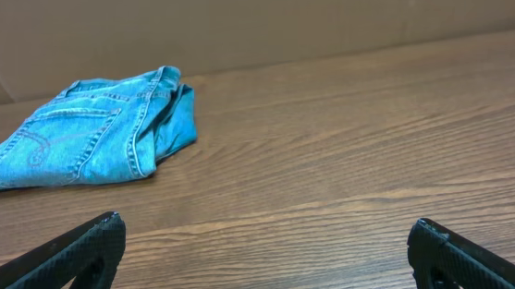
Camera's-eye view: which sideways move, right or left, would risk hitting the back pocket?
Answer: left
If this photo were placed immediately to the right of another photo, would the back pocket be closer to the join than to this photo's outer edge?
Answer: yes
